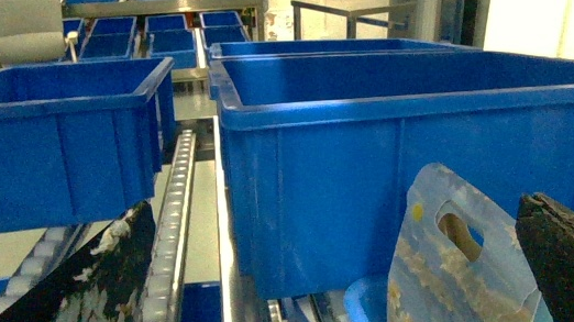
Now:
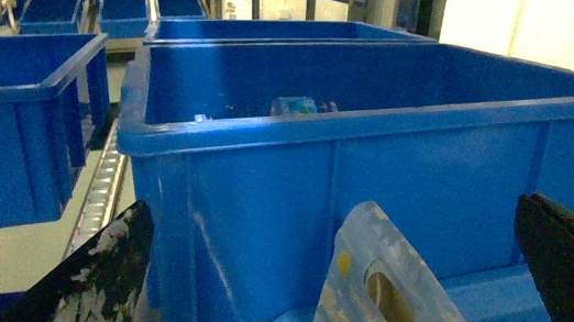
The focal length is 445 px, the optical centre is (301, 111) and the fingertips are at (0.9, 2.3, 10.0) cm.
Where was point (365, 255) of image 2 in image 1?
[435, 201]
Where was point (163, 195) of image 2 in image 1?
[258, 164]
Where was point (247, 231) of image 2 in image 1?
[328, 200]
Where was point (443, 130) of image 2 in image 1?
[496, 110]
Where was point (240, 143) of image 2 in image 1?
[322, 119]
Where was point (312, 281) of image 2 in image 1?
[380, 251]
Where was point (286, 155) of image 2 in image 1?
[359, 131]
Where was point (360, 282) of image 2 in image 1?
[432, 224]
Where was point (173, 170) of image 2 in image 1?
[267, 143]
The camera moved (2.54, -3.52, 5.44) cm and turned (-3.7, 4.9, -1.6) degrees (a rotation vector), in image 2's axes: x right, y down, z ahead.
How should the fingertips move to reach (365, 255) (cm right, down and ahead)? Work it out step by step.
Match in image 1: (435, 201)
Lens distortion: small
With the camera's turn undone = (435, 201) rotated by (3.7, -4.9, 1.6) degrees = (391, 173)
Shift in y = 173 - 255 = -82 px
Pixels from centre = 173 - 111 = 62 px
Depth = (focal length * move down - pixels from centre * move ahead) / shift = (445 * (-3.52) - 62 * 5.44) / (-82) = (-1566.4 - 337.28) / (-82) = -1903.68 / (-82) = 23.2 cm
Right of the camera = (x - centre x) * depth / focal length = (365 - 301) * 23.2 / 445 = 3.3 cm
Down from the camera = (y - centre y) * depth / focal length = (255 - 111) * 23.2 / 445 = 7.5 cm
Offset = (right, down, depth) - fingertips = (3.3, 7.5, 23.2) - (0.9, 2.3, 10.0) = (2.4, 5.2, 13.2) cm
Between the fingers? no
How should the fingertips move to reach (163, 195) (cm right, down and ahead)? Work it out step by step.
Match in image 1: (258, 164)
Lens distortion: small
With the camera's turn undone = (258, 164) rotated by (3.7, -4.9, 1.6) degrees = (218, 134)
Shift in y = 134 - 195 = -61 px
Pixels from centre = 134 - 111 = 23 px
Depth = (focal length * move down - pixels from centre * move ahead) / shift = (445 * (-3.52) - 23 * 5.44) / (-61) = (-1566.4 - 125.12) / (-61) = -1691.52 / (-61) = 27.7 cm
Right of the camera = (x - centre x) * depth / focal length = (163 - 301) * 27.7 / 445 = -8.6 cm
Down from the camera = (y - centre y) * depth / focal length = (195 - 111) * 27.7 / 445 = 5.2 cm
Offset = (right, down, depth) - fingertips = (-8.6, 5.2, 27.7) - (0.9, 2.3, 10.0) = (-9.5, 2.9, 17.7) cm
Between the fingers? no
